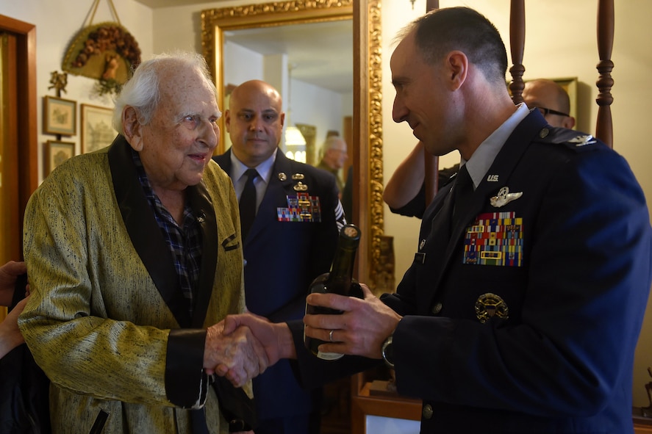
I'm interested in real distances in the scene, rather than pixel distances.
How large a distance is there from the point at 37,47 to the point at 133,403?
282 cm

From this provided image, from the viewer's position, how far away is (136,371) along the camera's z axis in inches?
46.6

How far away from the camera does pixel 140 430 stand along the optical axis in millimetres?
1296

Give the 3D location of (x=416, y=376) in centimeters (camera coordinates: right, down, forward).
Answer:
(16, 29, 100)

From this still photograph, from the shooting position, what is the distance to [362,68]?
7.06 feet

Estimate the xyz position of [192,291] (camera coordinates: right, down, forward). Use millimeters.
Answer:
(-342, 193, 1420)

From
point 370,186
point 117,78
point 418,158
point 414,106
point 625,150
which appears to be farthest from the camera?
point 117,78

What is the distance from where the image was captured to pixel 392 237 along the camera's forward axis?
2949 mm

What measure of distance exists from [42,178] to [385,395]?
2.48m

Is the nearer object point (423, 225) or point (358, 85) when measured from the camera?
point (423, 225)

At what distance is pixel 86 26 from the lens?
11.9 feet

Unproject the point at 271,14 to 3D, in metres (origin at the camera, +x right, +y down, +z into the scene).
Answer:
(-0.36, -1.36, 3.69)

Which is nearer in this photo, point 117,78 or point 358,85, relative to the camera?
point 358,85

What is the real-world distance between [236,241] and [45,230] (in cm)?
51

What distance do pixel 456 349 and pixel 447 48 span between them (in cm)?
62

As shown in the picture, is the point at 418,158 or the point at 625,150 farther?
the point at 625,150

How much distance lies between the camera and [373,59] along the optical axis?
301cm

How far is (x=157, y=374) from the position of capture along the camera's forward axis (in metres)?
1.20

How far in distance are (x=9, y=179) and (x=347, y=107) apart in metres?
2.09

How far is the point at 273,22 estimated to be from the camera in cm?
371

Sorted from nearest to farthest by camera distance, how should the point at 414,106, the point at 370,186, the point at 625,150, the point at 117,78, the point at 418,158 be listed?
the point at 414,106 → the point at 418,158 → the point at 625,150 → the point at 370,186 → the point at 117,78

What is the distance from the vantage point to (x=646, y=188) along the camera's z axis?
8.09 ft

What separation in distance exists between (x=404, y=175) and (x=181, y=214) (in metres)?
0.97
